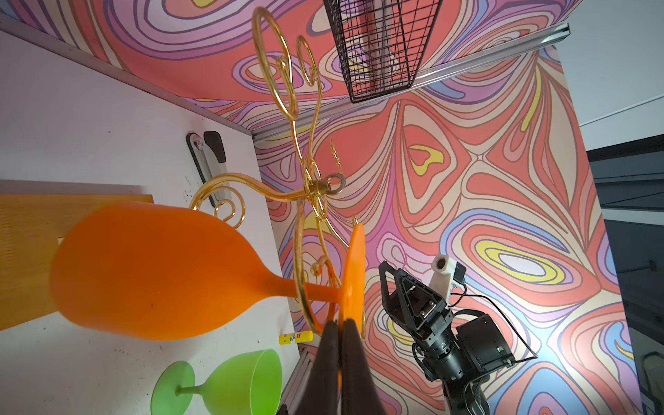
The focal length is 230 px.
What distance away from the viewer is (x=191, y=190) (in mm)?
480

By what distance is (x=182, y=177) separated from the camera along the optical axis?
0.468 metres

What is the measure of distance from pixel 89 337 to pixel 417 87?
2.841 ft

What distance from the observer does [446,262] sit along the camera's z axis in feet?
1.340

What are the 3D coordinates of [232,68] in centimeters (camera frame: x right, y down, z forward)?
(-21.7, -27.1, 49.5)

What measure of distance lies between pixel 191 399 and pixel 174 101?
1.757ft

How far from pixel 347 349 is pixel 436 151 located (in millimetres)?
739

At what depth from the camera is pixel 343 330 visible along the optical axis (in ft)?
0.279

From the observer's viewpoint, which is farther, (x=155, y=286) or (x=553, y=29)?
(x=553, y=29)

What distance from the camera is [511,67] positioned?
0.674m

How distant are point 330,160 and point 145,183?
1.693ft

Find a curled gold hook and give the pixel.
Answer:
(301, 287)

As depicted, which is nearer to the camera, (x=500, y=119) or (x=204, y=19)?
(x=204, y=19)

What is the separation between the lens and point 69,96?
31.5cm

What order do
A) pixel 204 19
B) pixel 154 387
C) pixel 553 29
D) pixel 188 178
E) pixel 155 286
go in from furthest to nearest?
pixel 553 29 → pixel 188 178 → pixel 204 19 → pixel 154 387 → pixel 155 286

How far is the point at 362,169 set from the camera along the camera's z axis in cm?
76.7

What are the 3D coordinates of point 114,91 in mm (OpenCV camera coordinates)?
(-355, -170, 373)

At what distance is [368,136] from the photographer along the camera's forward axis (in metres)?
0.762
